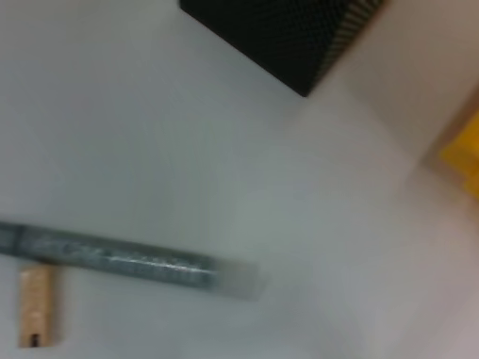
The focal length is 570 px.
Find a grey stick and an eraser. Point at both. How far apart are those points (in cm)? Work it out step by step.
Grey stick: at (103, 257), depth ≈ 23.1 cm
Eraser: at (37, 305), depth ≈ 22.1 cm
Offset in the image plane ≈ 3.0 cm
Depth offset = 23.1 - 22.1 = 1.0 cm
Distance = √(offset in the image plane² + depth offset²) = √(3.0² + 1.0²) = 3.2 cm
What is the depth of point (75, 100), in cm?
25.3
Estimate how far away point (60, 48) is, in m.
0.257
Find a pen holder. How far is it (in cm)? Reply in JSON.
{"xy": [290, 28], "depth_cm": 20.6}
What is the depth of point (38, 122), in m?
0.252
